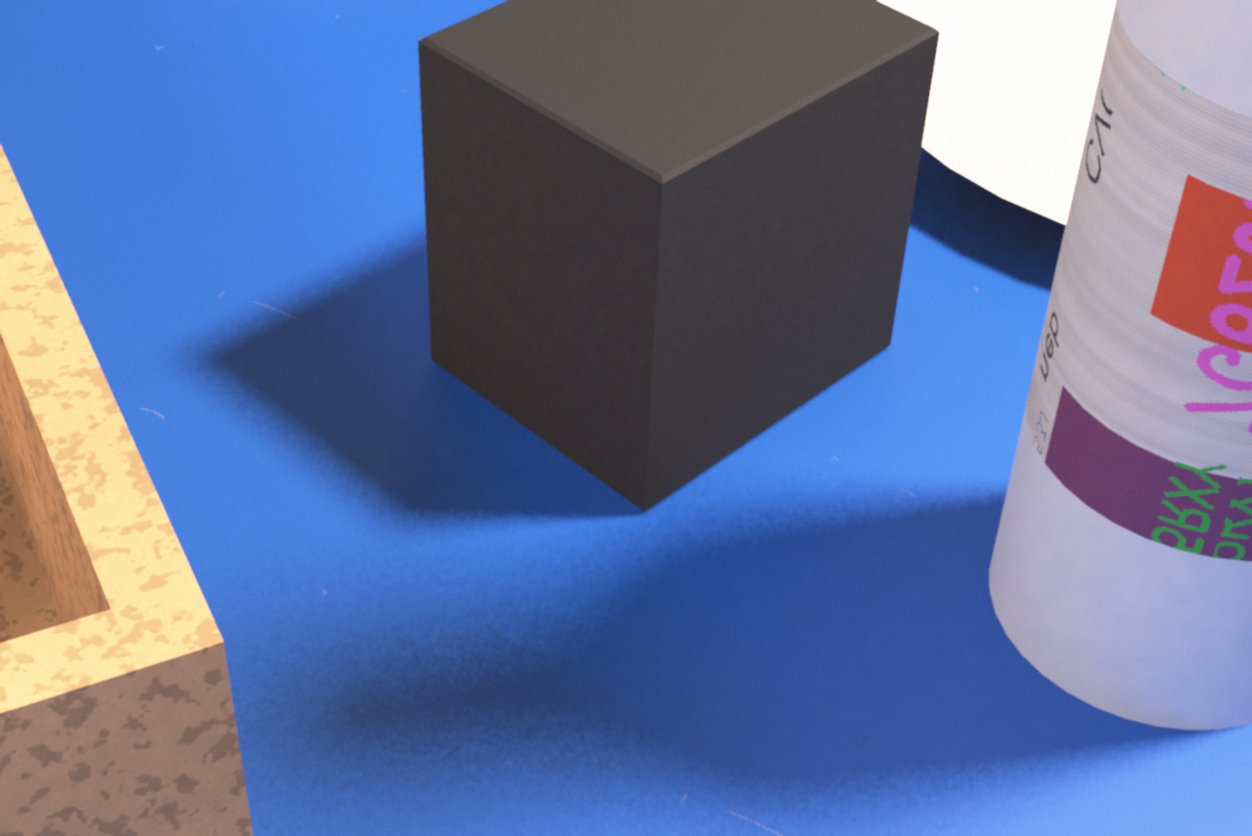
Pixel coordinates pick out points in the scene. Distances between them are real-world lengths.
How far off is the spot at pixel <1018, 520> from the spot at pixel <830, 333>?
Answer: about 65mm
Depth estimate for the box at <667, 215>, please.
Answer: about 314mm
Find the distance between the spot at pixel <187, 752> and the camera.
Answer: about 239mm
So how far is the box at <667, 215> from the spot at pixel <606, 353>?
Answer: about 36mm
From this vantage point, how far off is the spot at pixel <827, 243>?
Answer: about 356mm
